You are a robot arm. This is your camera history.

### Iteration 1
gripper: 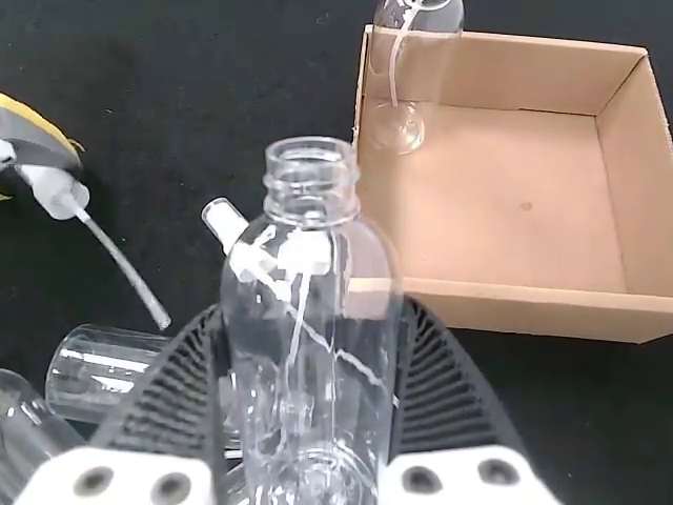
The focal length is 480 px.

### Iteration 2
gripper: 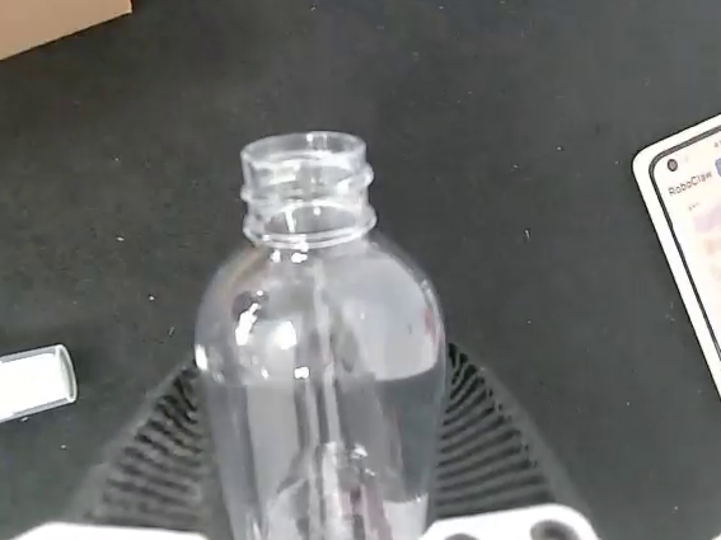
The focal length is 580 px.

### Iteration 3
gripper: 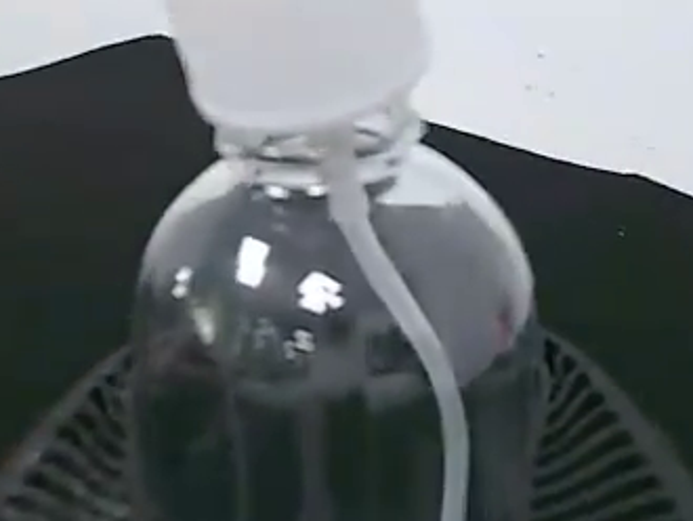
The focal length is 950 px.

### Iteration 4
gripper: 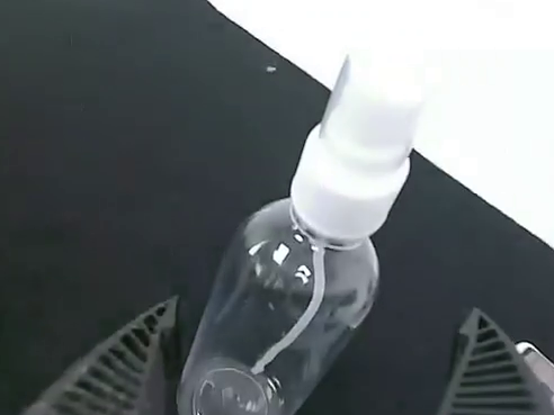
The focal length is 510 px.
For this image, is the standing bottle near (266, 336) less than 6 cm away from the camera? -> Nope.
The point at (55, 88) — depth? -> 29.2 cm.
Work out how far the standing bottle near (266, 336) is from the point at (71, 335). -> Best guess: 9.2 cm.
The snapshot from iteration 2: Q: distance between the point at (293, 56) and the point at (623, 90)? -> It's about 13.2 cm.
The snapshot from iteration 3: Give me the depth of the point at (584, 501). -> Its depth is about 9.7 cm.
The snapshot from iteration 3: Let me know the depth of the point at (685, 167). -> Its depth is about 36.8 cm.
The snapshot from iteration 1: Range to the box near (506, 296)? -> 19.2 cm or so.
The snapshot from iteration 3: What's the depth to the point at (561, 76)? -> Around 38.6 cm.
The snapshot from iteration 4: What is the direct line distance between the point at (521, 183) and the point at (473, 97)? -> Approximately 6.9 cm.
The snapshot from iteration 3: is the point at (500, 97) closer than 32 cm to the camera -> Nope.
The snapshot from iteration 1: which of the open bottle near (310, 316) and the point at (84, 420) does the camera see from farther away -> The point at (84, 420) is deeper.
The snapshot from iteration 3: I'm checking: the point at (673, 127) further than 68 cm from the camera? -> Nope.
